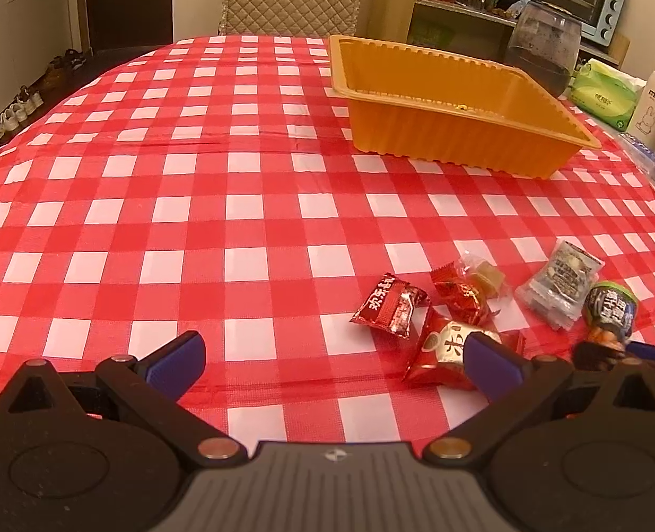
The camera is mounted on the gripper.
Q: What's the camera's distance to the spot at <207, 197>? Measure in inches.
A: 11.3 in
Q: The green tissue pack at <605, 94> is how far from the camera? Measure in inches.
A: 21.8 in
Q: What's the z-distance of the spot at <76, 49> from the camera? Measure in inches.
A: 89.6 in
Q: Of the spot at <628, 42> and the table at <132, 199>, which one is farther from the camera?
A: the spot at <628, 42>
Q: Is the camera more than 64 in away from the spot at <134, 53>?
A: yes
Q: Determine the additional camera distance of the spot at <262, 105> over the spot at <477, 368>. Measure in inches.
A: 11.0 in
